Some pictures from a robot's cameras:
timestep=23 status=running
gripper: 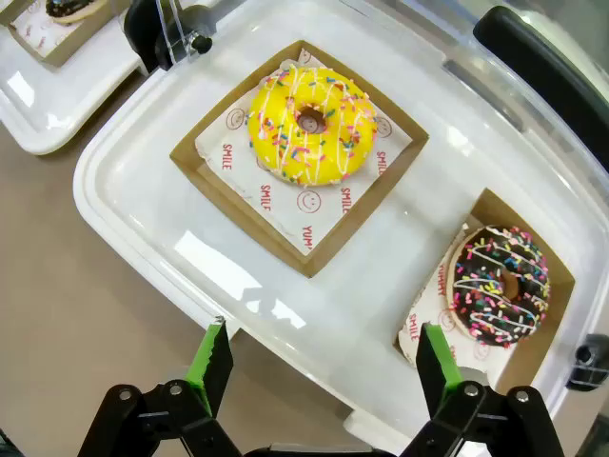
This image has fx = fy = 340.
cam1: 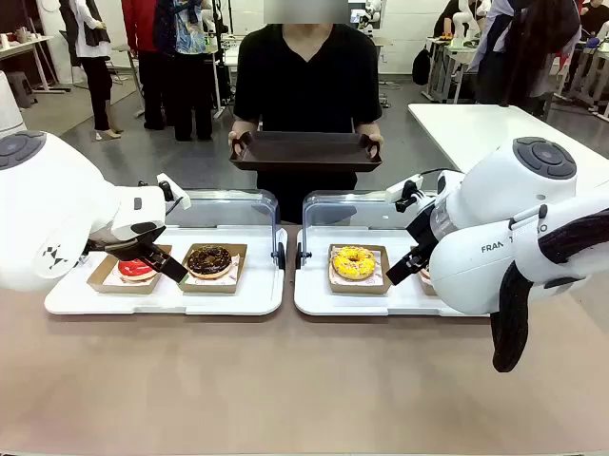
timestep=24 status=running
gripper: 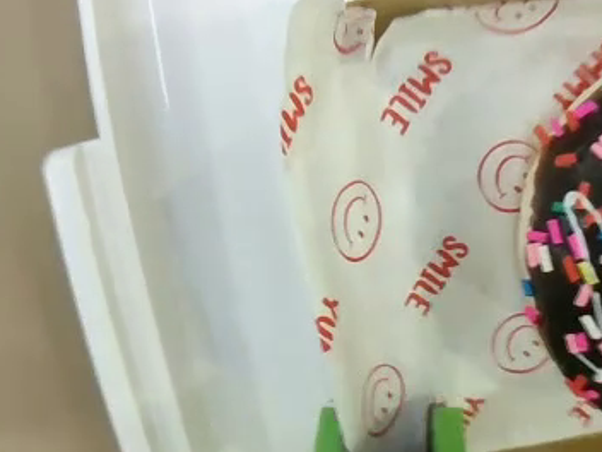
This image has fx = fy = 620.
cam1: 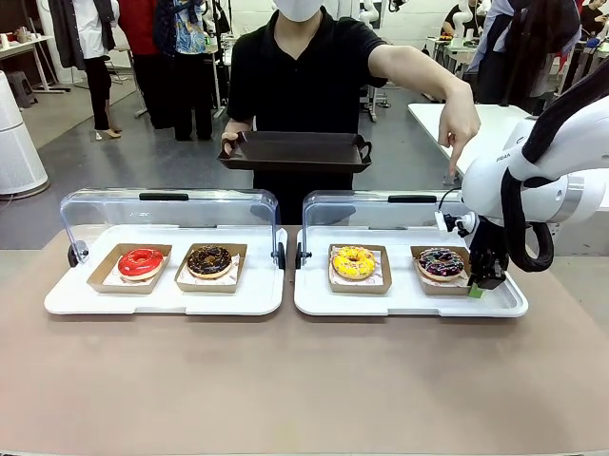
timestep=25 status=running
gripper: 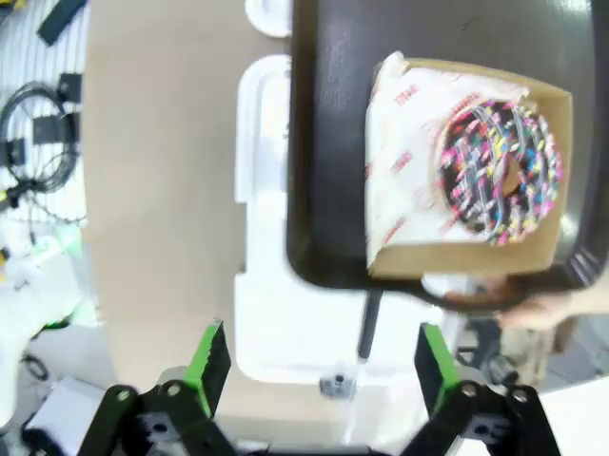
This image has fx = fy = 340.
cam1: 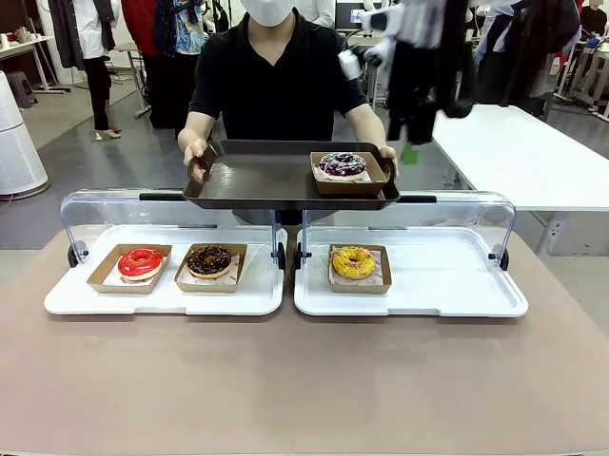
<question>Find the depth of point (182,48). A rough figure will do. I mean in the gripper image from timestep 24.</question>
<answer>15 centimeters from the camera.</answer>
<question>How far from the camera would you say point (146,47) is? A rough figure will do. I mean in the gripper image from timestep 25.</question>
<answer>It's about 37 centimeters away.</answer>
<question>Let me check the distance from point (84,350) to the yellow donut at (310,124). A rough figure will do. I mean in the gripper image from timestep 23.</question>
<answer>Looks like 25 centimeters.</answer>
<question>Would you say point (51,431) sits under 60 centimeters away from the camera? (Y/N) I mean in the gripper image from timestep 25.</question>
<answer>N</answer>
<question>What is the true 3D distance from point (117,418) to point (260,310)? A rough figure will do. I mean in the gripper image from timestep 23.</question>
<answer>Roughly 16 centimeters in a straight line.</answer>
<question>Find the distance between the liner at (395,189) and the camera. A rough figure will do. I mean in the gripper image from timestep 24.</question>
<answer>That's 15 centimeters.</answer>
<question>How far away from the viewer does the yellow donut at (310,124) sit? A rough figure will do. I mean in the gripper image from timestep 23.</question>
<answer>About 25 centimeters.</answer>
